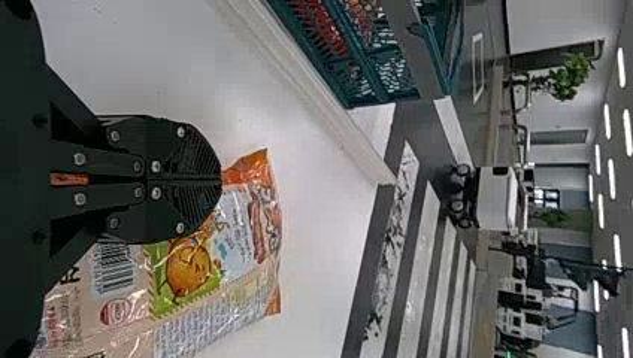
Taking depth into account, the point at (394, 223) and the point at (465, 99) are 312.6 cm apart.
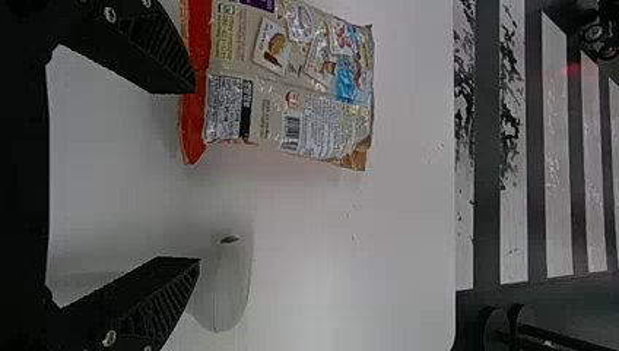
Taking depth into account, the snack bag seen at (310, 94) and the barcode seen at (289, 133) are 4.4 cm apart.
